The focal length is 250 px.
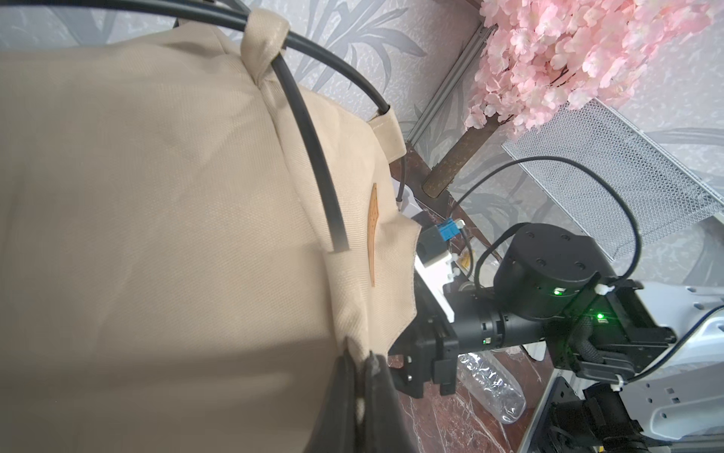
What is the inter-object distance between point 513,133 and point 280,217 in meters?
0.641

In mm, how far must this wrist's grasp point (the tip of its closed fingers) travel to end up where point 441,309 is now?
147

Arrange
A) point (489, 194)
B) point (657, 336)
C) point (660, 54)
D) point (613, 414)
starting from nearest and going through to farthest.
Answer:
point (657, 336), point (613, 414), point (660, 54), point (489, 194)

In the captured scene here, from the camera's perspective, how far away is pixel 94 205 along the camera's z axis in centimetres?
7.5

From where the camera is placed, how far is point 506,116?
1.763 feet

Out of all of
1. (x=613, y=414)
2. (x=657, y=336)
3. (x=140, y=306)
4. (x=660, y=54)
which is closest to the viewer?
(x=140, y=306)

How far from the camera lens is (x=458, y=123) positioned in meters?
0.837

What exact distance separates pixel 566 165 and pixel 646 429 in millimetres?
518

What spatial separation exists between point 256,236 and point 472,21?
2.818 ft

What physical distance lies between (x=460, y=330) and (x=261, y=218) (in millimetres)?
207

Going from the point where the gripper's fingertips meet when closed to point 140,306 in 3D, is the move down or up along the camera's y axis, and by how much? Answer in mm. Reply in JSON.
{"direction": "up", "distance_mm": 28}

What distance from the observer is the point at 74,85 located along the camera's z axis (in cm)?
8.3

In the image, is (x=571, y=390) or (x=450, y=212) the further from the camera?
(x=450, y=212)

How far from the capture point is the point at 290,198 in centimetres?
9.5

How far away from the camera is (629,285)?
19.8cm

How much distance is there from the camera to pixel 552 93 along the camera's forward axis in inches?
18.60

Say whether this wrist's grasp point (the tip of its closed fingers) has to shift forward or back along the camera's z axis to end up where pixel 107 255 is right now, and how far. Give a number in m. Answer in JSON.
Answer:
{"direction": "back", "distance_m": 0.021}

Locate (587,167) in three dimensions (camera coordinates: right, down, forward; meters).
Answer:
(0.552, -0.132, 0.617)

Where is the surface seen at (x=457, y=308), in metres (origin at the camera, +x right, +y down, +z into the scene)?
(0.090, 0.073, 0.236)

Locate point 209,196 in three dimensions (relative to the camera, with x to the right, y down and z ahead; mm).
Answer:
(-50, -9, 84)

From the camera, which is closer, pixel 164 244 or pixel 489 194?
pixel 164 244

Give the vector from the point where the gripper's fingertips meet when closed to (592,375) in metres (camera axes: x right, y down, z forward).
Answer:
(0.197, 0.069, 0.120)

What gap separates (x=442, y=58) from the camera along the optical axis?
73.3 cm

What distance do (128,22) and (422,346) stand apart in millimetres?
517

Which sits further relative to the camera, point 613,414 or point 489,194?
point 489,194

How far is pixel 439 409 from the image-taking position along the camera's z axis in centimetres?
40.5

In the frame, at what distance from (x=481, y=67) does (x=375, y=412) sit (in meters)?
0.640
